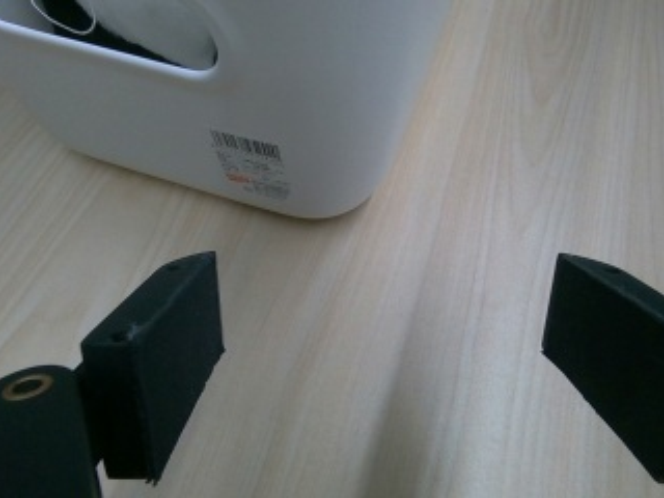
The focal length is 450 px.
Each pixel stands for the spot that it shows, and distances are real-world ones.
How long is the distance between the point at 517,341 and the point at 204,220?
0.15 metres

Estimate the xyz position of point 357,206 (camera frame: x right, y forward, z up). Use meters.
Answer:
(0.012, 0.204, 0.019)

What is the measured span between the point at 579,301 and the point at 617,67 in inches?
8.92

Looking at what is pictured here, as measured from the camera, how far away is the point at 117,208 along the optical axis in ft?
0.70

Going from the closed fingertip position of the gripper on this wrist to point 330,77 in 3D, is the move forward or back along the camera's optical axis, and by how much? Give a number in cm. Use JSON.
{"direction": "forward", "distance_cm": 2.3}

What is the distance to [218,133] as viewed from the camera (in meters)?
0.16

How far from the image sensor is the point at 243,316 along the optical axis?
7.48 inches

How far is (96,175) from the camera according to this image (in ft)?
0.73

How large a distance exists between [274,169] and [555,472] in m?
0.15

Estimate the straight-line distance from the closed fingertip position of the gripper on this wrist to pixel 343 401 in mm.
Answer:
82

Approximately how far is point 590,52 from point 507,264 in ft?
0.49

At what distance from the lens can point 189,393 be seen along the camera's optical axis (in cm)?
8.4

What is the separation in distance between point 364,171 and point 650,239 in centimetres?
13.8

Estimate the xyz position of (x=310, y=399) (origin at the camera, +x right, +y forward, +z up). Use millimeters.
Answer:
(-8, 175, -59)

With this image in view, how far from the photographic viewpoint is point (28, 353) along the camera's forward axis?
18.4cm

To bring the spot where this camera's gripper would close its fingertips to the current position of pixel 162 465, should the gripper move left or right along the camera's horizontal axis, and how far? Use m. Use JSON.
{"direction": "left", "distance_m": 0.041}

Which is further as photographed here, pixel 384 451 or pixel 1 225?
pixel 1 225

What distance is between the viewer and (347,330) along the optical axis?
0.19 m

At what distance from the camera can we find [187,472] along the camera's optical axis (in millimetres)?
165

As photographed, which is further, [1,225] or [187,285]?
[1,225]

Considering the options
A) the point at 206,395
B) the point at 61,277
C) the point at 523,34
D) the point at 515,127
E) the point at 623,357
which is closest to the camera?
the point at 623,357

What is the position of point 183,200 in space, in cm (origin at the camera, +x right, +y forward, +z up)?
(-7.1, 21.6, 2.3)

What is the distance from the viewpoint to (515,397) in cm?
17.4

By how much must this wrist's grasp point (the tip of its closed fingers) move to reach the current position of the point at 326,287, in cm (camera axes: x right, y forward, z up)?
(-1.5, 8.3, -1.0)

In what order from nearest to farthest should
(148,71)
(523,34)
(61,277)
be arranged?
(148,71), (61,277), (523,34)

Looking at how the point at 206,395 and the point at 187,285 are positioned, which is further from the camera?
the point at 206,395

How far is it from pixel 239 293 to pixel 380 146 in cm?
8.6
